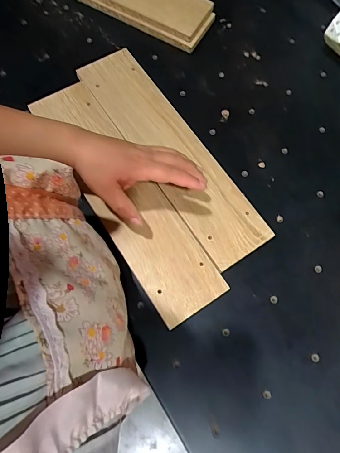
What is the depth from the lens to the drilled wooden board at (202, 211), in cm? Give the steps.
Edges: (102, 58), (247, 255)
Real span parallel to the image plane: about 35.7 cm
Span in pixels = sqrt((247 - 102)^2 + (255 - 58)^2) = 245 px
Focal length: about 350 px
Depth = focal length * real span / span in pixels = 350 * 35.7 / 245 = 51.0 cm
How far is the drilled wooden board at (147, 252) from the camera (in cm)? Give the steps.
Edges: (55, 93), (199, 309)
Real span parallel to the image plane: about 35.9 cm
Span in pixels = sqrt((199 - 55)^2 + (309 - 93)^2) = 260 px
Depth = focal length * real span / span in pixels = 350 * 35.9 / 260 = 48.3 cm
